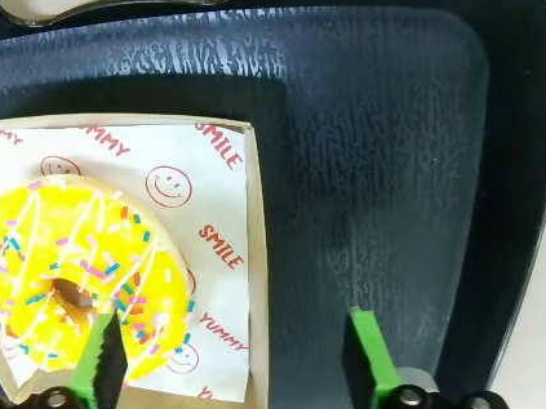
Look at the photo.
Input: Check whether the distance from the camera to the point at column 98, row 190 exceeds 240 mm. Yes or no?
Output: no
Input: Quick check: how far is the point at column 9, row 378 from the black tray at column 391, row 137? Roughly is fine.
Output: approximately 205 mm
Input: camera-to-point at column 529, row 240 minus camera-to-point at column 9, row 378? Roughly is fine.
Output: approximately -45 mm
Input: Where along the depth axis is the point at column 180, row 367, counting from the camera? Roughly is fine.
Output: approximately 201 mm
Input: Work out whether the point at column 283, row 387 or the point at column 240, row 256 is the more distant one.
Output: the point at column 283, row 387
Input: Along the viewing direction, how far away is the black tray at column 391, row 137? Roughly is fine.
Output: approximately 160 mm
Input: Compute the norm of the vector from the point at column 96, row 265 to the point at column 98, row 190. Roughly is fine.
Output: approximately 25 mm
